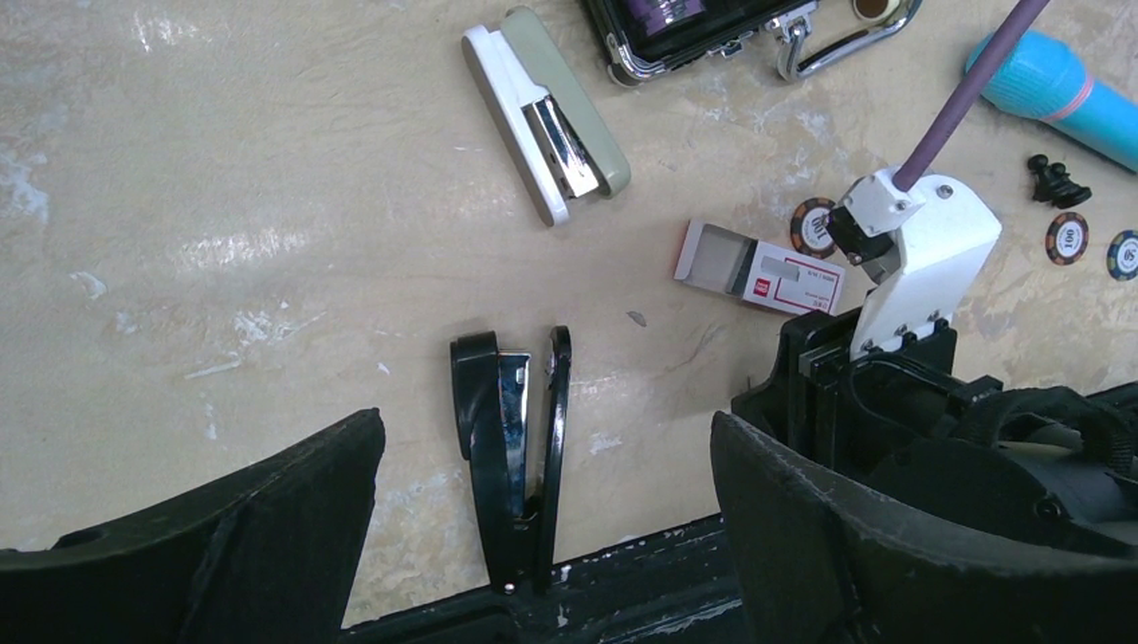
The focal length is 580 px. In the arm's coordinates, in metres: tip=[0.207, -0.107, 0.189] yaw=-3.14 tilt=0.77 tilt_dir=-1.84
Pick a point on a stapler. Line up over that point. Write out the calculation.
Stapler: at (562, 146)
Where the gripper would land: (480, 341)
Offset right in the picture: about 0.042 m
Offset up in the picture: about 0.100 m
Picture right, in the arm's axes = (cos(yaw), sin(yaw)) = (cos(-3.14), sin(-3.14)) = (-1.000, -0.002)
Picture up, in the arm's axes = (-sin(yaw), cos(yaw)) = (0.002, -1.000)
Move = offset right * picture right + offset up * picture up = 0.042 * (-1.000, -0.002) + 0.100 * (0.002, -1.000) = (-0.042, -0.100) m
Target = tip + move = (0.207, -0.107) + (-0.042, -0.100) = (0.165, -0.207) m
Distance to move = sqrt((-0.042)^2 + (-0.100)^2) = 0.108 m
Already lined up (within 0.02 m)? 0.108 >= 0.02, so no
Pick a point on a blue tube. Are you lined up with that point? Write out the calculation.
Blue tube: at (1044, 87)
Where the gripper would land: (480, 341)
Offset right in the picture: about 0.348 m
Offset up in the picture: about 0.154 m
Picture right, in the arm's axes = (cos(yaw), sin(yaw)) = (cos(-3.14), sin(-3.14)) = (-1.000, -0.002)
Picture up, in the arm's axes = (-sin(yaw), cos(yaw)) = (0.002, -1.000)
Move = offset right * picture right + offset up * picture up = 0.348 * (-1.000, -0.002) + 0.154 * (0.002, -1.000) = (-0.348, -0.155) m
Target = tip + move = (0.207, -0.107) + (-0.348, -0.155) = (-0.141, -0.262) m
Distance to move = sqrt((-0.348)^2 + (-0.155)^2) = 0.381 m
Lined up (within 0.02 m)? 0.381 >= 0.02, so no
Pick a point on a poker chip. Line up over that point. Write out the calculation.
Poker chip: at (812, 240)
Where the gripper would land: (480, 341)
Offset right in the picture: about 0.213 m
Offset up in the picture: about 0.058 m
Picture right, in the arm's axes = (cos(yaw), sin(yaw)) = (cos(-3.14), sin(-3.14)) = (-1.000, -0.002)
Picture up, in the arm's axes = (-sin(yaw), cos(yaw)) = (0.002, -1.000)
Move = offset right * picture right + offset up * picture up = 0.213 * (-1.000, -0.002) + 0.058 * (0.002, -1.000) = (-0.213, -0.058) m
Target = tip + move = (0.207, -0.107) + (-0.213, -0.058) = (-0.006, -0.165) m
Distance to move = sqrt((-0.213)^2 + (-0.058)^2) = 0.221 m
Already lined up (within 0.02 m)? 0.221 >= 0.02, so no
